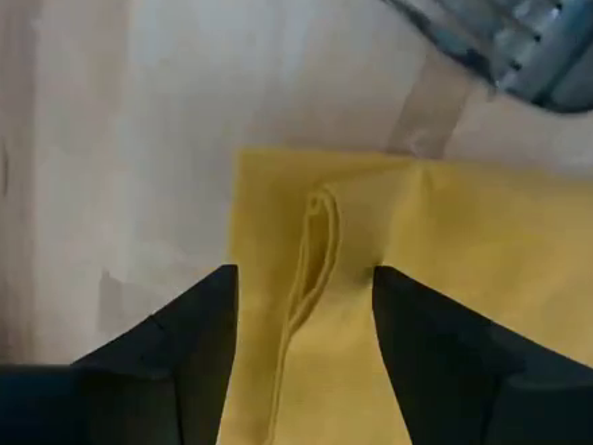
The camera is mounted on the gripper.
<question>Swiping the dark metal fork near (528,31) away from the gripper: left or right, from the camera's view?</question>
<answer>right</answer>
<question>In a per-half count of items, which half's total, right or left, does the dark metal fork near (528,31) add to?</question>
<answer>right</answer>
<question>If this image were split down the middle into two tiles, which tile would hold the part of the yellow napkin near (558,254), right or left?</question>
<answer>right</answer>
